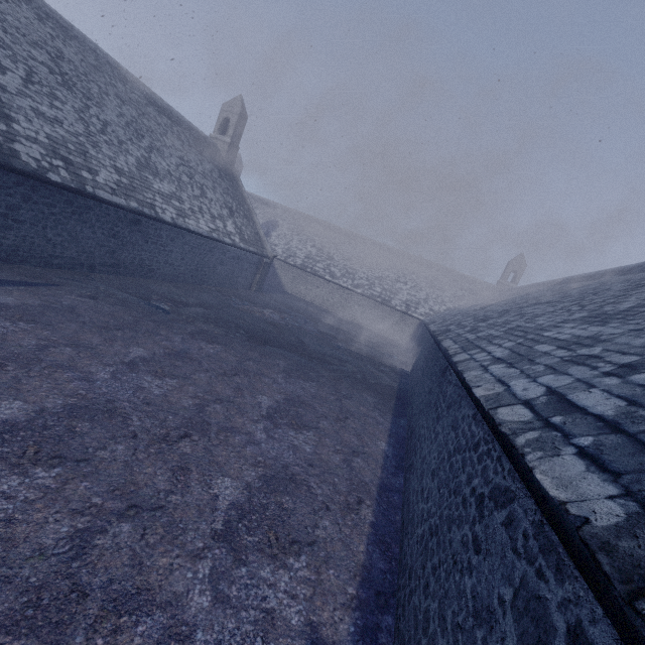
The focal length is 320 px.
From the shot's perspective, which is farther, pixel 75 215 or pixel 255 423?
pixel 75 215

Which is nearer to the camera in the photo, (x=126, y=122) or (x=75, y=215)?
(x=75, y=215)

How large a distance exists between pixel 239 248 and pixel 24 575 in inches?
766

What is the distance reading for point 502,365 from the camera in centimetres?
512

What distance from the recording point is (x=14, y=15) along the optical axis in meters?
11.5

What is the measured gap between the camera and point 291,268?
3406 cm

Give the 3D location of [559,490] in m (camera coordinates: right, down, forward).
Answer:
(1.40, 0.99, 1.90)

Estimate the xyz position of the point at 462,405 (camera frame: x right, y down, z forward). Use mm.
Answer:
(2293, 1366, 5297)

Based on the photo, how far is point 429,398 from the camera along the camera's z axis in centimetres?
853

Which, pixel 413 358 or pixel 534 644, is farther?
pixel 413 358

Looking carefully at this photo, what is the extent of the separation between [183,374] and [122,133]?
12.7 meters

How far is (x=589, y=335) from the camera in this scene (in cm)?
509

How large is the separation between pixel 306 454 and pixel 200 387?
9.54ft

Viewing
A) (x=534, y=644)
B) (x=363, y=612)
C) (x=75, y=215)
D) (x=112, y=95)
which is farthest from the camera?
(x=112, y=95)

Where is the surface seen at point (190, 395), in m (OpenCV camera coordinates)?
(-2.85, 1.58, 6.98)

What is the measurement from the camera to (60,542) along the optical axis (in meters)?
3.30

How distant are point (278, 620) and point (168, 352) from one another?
6739 millimetres

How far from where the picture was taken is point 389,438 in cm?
895

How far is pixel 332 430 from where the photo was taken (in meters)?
8.04

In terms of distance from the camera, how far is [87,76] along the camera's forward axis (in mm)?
13703

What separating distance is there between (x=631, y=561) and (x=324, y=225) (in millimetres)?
39998

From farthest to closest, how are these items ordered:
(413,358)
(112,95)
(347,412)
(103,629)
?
(413,358) → (112,95) → (347,412) → (103,629)

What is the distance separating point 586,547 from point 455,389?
4.96 meters
